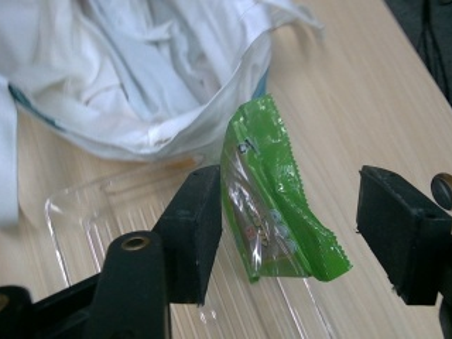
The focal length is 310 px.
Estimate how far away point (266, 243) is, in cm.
20.6
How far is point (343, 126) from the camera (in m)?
0.38
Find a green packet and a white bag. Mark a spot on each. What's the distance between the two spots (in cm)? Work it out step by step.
Green packet: at (287, 246), depth ≈ 17.8 cm
White bag: at (133, 72), depth ≈ 31.4 cm
Gap in the image plane ≈ 20.6 cm
Depth gap = 31.4 − 17.8 = 13.6 cm
Straight-line distance = √(gap in the image plane² + depth gap²) = √(20.6² + 13.6²) = 24.7 cm
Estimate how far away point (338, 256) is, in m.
0.16
